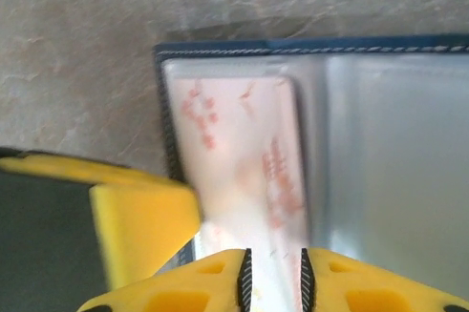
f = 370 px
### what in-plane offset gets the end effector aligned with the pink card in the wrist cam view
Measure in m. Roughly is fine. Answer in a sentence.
Aiming the tool tip at the pink card without moving forward requires 0.01 meters to the left and 0.02 meters up.

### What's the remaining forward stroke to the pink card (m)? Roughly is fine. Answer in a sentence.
The approach depth from the fingertips to the pink card is about 0.03 meters.

